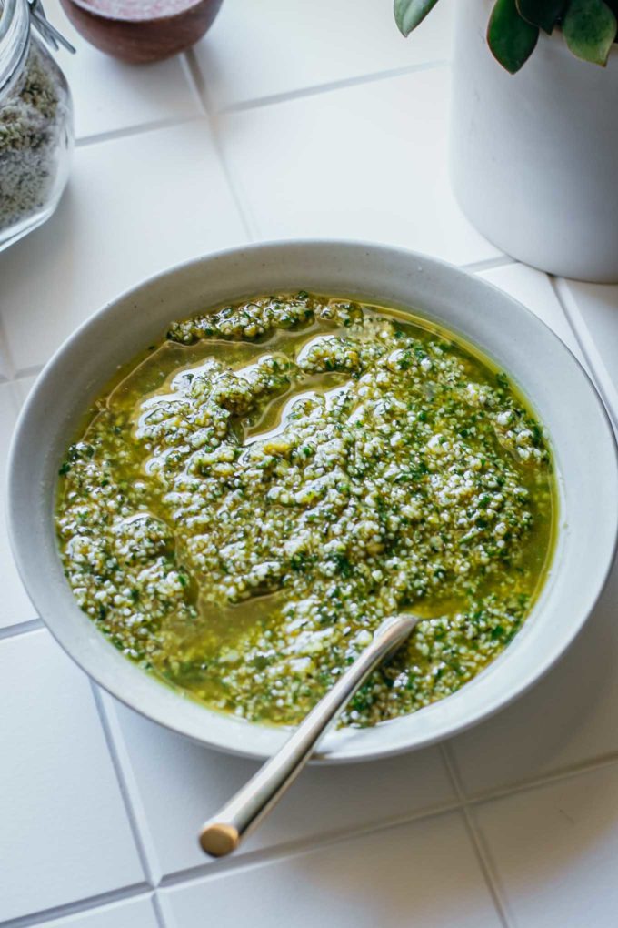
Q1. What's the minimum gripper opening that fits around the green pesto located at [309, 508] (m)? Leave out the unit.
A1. 0.162

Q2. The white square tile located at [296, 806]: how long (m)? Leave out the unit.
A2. 0.099

